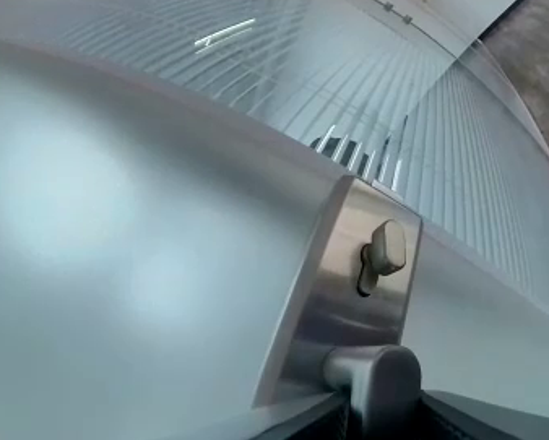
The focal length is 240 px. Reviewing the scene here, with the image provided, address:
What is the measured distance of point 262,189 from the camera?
253 mm

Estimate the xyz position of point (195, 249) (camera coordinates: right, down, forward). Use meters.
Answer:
(-0.066, 0.023, 0.216)

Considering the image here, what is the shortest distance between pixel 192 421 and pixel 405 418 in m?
0.15

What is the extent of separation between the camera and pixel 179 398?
0.509ft

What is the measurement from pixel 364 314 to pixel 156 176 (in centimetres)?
22.1

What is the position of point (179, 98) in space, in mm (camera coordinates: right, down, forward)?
(-105, -127, 268)

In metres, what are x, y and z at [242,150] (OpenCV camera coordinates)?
(-0.031, -0.066, 0.247)

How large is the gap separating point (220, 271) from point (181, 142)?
5.23 inches

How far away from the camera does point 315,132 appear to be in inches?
12.06

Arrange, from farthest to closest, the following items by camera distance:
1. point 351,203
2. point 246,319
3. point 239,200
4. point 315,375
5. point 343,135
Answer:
point 343,135 → point 239,200 → point 246,319 → point 351,203 → point 315,375

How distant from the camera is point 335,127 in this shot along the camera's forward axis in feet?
1.05

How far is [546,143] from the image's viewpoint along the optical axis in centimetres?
86.7

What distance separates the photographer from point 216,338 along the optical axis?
182 mm

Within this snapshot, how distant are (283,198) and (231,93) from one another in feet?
0.51

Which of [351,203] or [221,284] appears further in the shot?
[221,284]

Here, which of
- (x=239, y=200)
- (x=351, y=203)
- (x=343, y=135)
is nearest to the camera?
(x=351, y=203)

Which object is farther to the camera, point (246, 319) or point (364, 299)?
point (246, 319)

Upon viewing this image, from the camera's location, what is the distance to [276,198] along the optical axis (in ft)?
0.82

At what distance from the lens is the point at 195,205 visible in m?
0.24

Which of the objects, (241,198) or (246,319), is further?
(241,198)

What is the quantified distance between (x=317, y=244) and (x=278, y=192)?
12.1 centimetres

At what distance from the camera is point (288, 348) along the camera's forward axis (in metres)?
0.12

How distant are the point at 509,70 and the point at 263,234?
9.558 feet
